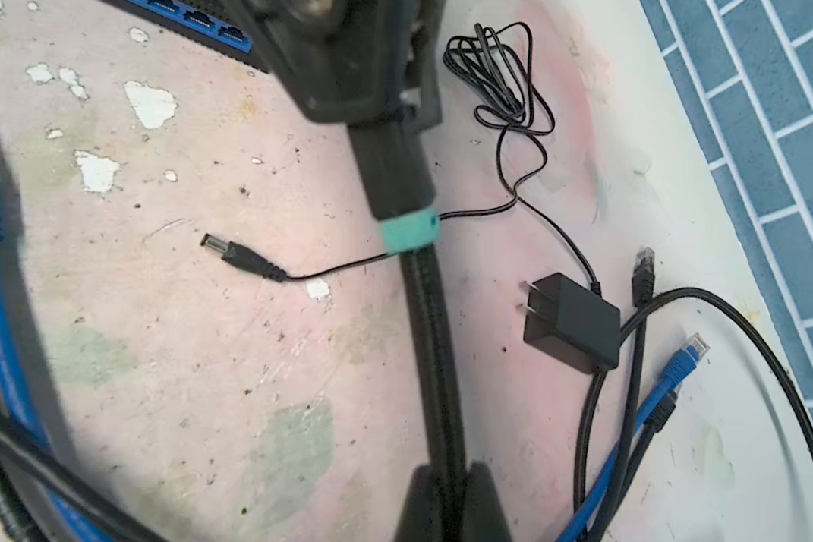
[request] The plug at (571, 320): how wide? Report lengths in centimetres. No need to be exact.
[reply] 4 cm
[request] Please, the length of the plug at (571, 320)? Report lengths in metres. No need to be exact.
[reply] 0.06 m
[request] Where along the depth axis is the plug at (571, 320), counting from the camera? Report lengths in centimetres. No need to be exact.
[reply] 27 cm
